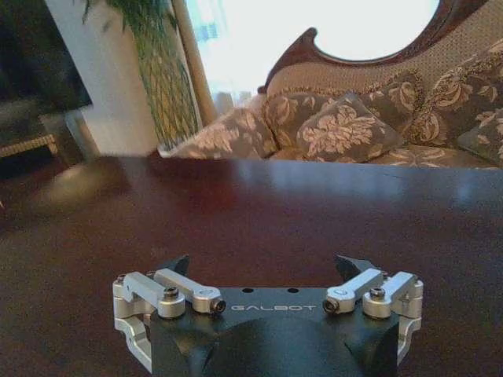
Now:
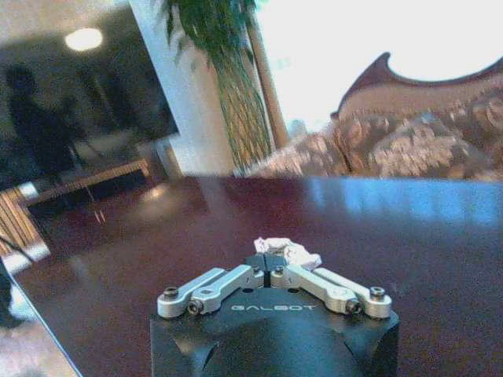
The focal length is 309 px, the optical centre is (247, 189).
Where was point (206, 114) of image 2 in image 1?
[124, 83]
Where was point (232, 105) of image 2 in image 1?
[153, 75]
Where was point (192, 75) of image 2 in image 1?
[105, 37]
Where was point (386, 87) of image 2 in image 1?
[312, 64]
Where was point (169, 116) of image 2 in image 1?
[79, 84]
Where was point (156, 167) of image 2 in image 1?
[66, 143]
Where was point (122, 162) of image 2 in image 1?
[24, 136]
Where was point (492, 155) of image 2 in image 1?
[404, 135]
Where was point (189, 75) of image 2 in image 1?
[102, 38]
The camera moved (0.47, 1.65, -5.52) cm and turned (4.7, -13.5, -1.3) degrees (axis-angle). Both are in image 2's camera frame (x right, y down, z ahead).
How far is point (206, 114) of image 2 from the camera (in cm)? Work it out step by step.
Same point in image 1: (124, 83)
Lens distortion: small
Without the rotation = (124, 83) rotated by (-4.7, 13.5, 1.3) degrees = (206, 114)
Parallax in x = 206 - 206 = 0 px, too small to triangulate
Depth ~ 283.7 cm
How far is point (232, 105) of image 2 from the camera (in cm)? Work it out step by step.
Same point in image 1: (153, 75)
Lens distortion: small
Without the rotation = (153, 75) rotated by (-4.7, 13.5, 1.3) degrees = (232, 106)
Parallax in y = 106 - 105 = 1 px, too small to triangulate
Depth ~ 202.9 cm
